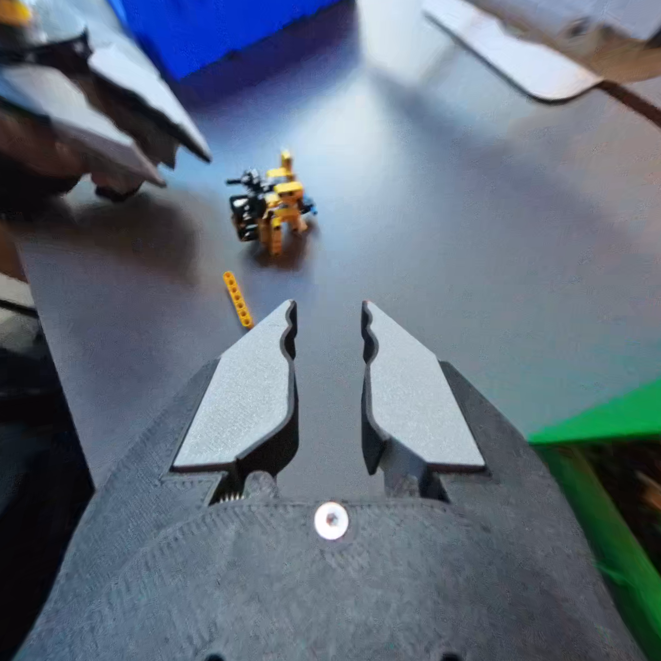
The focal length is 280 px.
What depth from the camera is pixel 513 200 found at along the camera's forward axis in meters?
0.252

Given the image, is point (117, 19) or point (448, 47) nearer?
point (448, 47)

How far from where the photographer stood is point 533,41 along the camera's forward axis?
0.990 ft

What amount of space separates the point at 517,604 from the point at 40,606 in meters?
0.510

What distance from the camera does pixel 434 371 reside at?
3.52 inches

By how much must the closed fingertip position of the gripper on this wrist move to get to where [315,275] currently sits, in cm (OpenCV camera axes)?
(-1.2, -3.5, 9.1)

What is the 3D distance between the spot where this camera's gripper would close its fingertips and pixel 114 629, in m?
0.131

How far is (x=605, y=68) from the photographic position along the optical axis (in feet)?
0.696

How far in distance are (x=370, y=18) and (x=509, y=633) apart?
525 mm

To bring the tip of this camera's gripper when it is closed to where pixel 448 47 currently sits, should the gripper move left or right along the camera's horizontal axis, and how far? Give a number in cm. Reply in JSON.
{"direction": "right", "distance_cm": 13.6}

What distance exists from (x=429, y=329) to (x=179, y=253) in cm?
23.6

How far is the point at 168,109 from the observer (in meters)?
0.183

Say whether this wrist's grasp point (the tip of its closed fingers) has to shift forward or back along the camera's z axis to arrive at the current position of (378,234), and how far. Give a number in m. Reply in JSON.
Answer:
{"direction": "forward", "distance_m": 0.099}

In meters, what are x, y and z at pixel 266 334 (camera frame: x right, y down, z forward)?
(-0.025, 0.002, 0.107)

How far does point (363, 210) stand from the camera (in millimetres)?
261

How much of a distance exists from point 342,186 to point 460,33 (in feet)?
0.805

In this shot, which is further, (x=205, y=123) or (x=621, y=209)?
(x=205, y=123)

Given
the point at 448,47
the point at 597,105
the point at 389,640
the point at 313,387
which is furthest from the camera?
the point at 448,47

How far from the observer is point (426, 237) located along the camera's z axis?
0.248 m

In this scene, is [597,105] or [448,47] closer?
[597,105]

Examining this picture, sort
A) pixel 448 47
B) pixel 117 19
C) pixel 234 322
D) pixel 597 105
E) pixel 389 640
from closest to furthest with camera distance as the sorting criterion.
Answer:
pixel 389 640, pixel 234 322, pixel 597 105, pixel 448 47, pixel 117 19

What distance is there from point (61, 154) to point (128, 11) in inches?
7.14

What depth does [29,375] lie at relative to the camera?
330mm

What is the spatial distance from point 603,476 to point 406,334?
7.48 inches

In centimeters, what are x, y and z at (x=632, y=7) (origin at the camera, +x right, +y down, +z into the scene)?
(20.8, -22.3, 19.1)

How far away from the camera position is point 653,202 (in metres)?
0.240

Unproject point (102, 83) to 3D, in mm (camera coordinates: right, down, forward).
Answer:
(-151, -164, 184)
